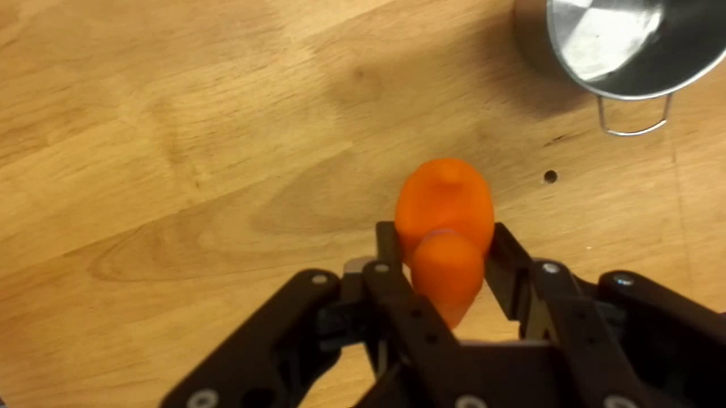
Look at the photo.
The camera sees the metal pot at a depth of 255 mm.
